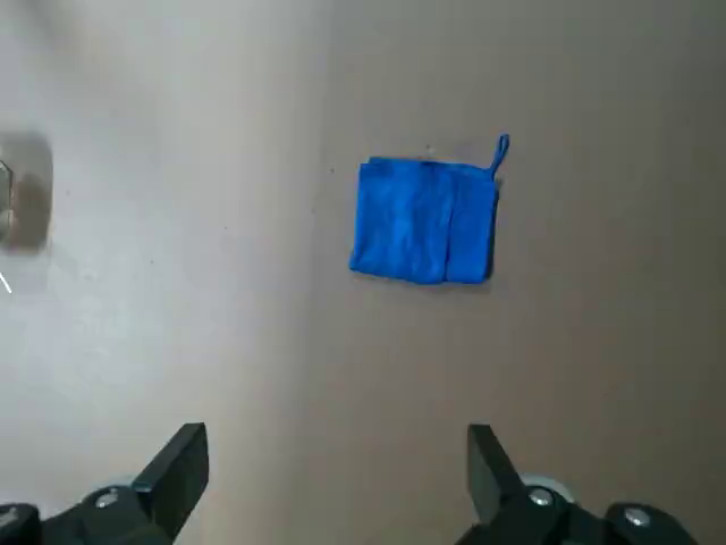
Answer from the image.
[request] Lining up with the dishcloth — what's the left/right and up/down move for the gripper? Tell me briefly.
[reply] Roughly 3.3 in to the right and 3.0 in up.
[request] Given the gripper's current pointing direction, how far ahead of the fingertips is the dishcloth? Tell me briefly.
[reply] About 16.1 in, forward only.
